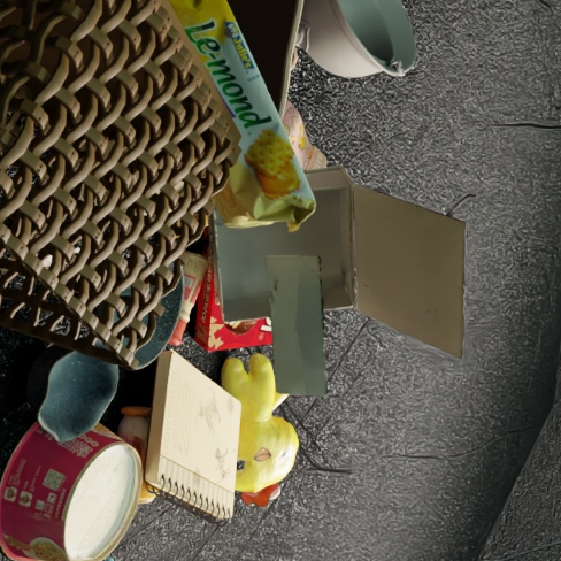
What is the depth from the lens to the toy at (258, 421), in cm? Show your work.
Opposite edges: (252, 353), (273, 499)
Physical span parallel to the image plane ≈ 20.1 cm
Apparent span = √((273 - 252)² + (499 - 353)²) = 148 px
Focal length ≈ 1050 px
Depth = focal length × physical span / apparent span = 1050 × 20.1 / 148 = 142.6 cm
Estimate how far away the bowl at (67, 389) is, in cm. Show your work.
Opposite edges: (58, 349), (59, 442)
Physical span parallel to the image plane ≈ 9.4 cm
Apparent span = √((59 - 58)² + (442 - 349)²) = 93 px
Depth = focal length × physical span / apparent span = 1050 × 9.4 / 93 = 106.1 cm
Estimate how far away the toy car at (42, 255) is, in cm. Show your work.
Opposite edges: (1, 237), (81, 237)
Physical span parallel to the image plane ≈ 7.6 cm
Apparent span = 81 - 1 = 80 px
Depth = focal length × physical span / apparent span = 1050 × 7.6 / 80 = 99.8 cm
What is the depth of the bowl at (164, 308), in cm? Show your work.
Opposite edges: (93, 346), (182, 261)
Physical span parallel to the image plane ≈ 13.2 cm
Apparent span = √((182 - 93)² + (346 - 261)²) = 123 px
Depth = focal length × physical span / apparent span = 1050 × 13.2 / 123 = 112.7 cm
